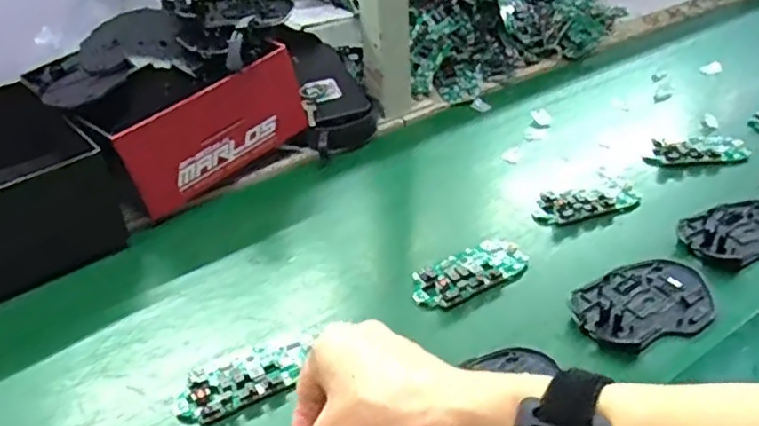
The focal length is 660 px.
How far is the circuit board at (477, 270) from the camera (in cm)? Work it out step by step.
Opposite edges: (412, 299), (520, 250)
Real size ~ 9.2 cm
Size in the image = sqrt((520 - 412)**2 + (299 - 250)**2) = 119 px
Depth = focal length * real size / size in the image = 660 * 9.2 / 119 = 51.0 cm
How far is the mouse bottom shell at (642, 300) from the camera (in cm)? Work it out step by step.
Opposite edges: (578, 326), (708, 287)
Real size ~ 9.9 cm
Size in the image = sqrt((708 - 578)**2 + (326 - 287)**2) = 136 px
Depth = focal length * real size / size in the image = 660 * 9.9 / 136 = 48.0 cm
